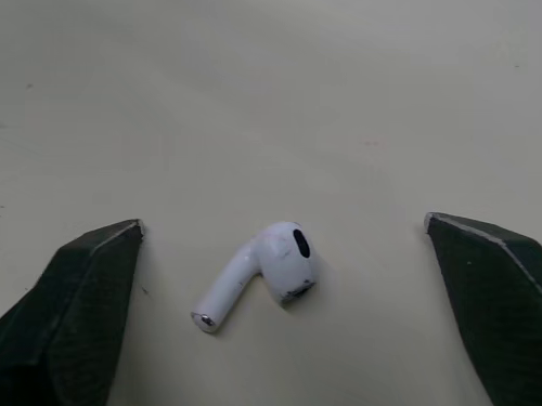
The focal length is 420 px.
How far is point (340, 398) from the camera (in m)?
0.09
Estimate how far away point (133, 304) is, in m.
0.10
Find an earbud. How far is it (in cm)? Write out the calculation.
Pixel: (278, 254)
Endpoints: (197, 304), (310, 248)
Size in pixels = √((310 − 197)² + (304 − 248)²) = 126 px
True size ≈ 3.0 cm
Distance = focal length × true size / size in pixels = 420 × 3.0 / 126 = 10.0 cm
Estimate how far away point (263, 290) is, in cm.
10.1
